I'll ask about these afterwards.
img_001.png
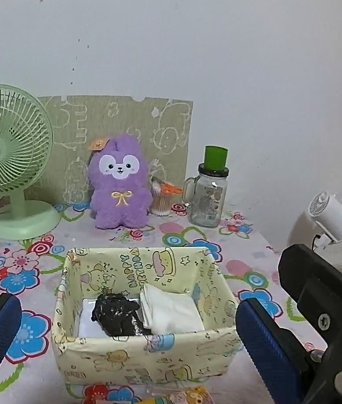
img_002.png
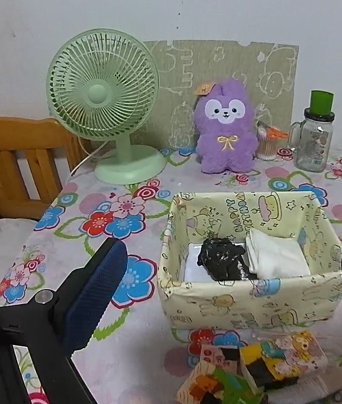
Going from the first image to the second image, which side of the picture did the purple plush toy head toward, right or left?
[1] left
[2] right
2
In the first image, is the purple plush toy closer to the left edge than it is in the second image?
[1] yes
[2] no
1
